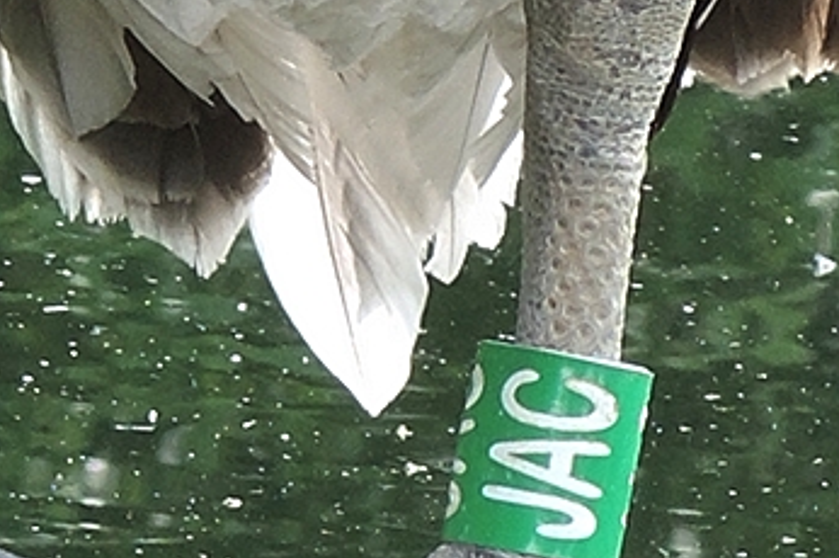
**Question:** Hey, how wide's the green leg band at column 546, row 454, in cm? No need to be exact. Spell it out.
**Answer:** three centimetres

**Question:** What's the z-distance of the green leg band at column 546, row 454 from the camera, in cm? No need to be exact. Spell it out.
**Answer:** ninety-eight centimetres

